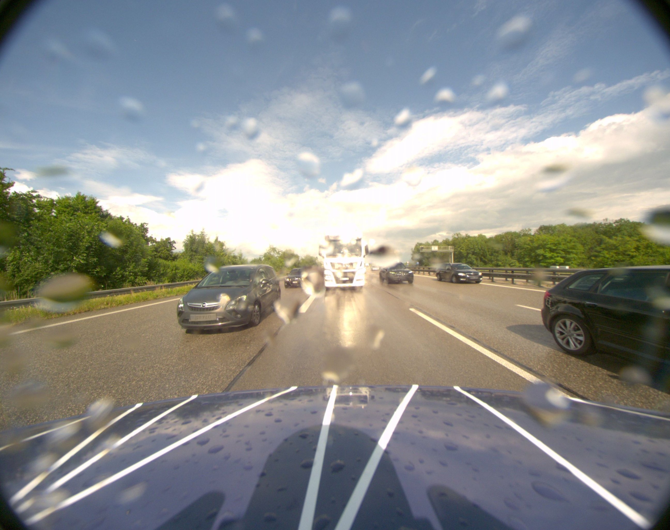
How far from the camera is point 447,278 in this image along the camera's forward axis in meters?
17.6

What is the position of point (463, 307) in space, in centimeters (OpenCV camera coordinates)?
(456, 142, 845)

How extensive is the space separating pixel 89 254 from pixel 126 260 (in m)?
3.20

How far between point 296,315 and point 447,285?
39.9 feet

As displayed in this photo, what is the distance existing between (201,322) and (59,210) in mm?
23059

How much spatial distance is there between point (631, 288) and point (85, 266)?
1967cm

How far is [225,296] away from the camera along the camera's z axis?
578 cm

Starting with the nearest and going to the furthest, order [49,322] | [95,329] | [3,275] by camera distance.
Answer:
1. [95,329]
2. [49,322]
3. [3,275]

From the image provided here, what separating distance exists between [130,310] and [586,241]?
117308mm

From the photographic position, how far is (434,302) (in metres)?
9.74

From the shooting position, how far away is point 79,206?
752 inches

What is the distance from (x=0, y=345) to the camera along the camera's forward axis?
5.82 metres

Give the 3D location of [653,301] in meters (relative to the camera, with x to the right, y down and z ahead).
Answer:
(4.01, 0.43, 2.97)

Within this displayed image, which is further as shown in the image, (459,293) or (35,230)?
(35,230)

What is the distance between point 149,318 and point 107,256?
9.76 meters

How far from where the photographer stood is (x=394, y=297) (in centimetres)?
1144

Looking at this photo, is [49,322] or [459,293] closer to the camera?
[49,322]

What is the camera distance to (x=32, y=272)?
35.5 feet

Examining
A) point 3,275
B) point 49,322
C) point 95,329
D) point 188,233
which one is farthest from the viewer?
point 188,233

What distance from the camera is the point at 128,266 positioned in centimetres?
1552

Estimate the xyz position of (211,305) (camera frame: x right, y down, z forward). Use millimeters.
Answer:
(-2871, 869, 5390)

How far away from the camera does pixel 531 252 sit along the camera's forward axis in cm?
5066

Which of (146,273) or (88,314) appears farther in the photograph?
(146,273)
